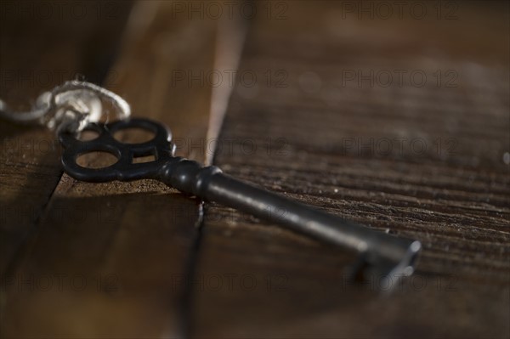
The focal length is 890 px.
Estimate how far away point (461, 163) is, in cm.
19.1
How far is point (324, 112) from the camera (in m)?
0.210
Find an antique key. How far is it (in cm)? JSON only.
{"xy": [232, 193], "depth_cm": 15.9}
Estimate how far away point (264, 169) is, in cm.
18.2
